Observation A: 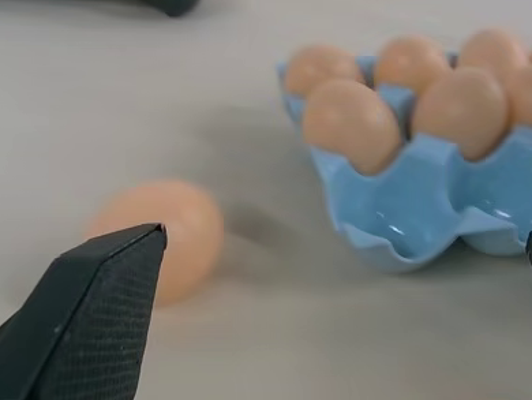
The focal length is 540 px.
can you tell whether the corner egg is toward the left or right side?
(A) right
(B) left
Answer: (A) right
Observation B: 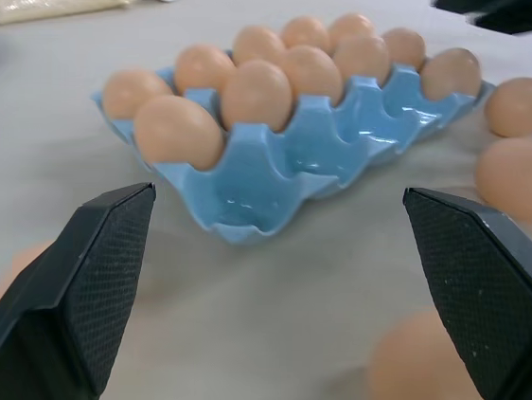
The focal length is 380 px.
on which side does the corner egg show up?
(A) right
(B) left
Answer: (B) left
